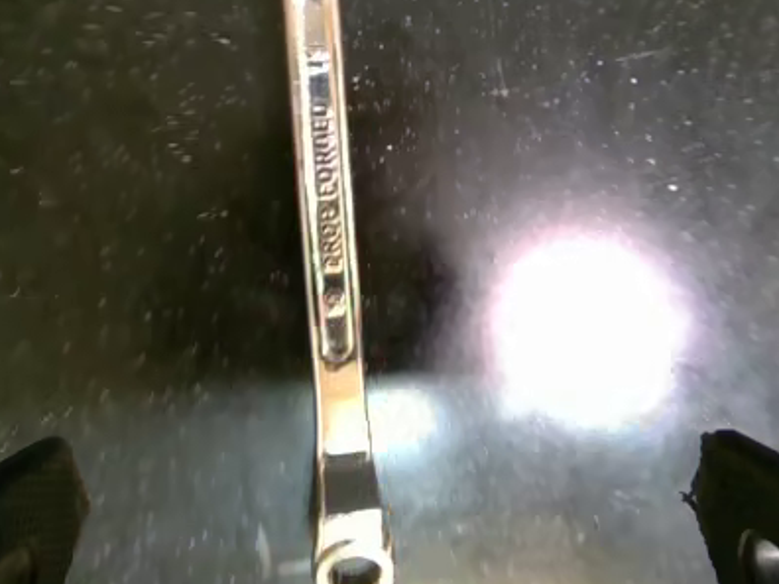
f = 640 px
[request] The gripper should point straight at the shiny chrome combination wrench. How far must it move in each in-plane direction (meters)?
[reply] 0.011 metres to the left, then 0.069 metres down.
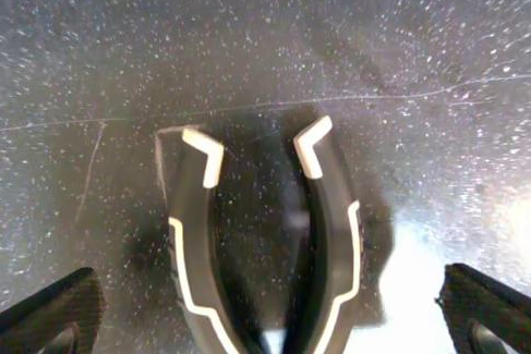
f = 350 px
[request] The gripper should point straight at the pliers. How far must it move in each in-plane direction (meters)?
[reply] 0.014 metres to the left, then 0.011 metres down.
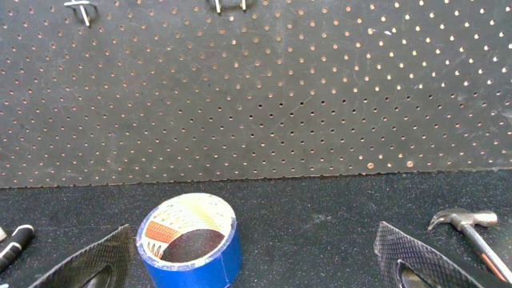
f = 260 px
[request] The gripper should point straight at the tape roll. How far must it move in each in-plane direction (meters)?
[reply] 0.082 metres to the left, then 0.164 metres down.
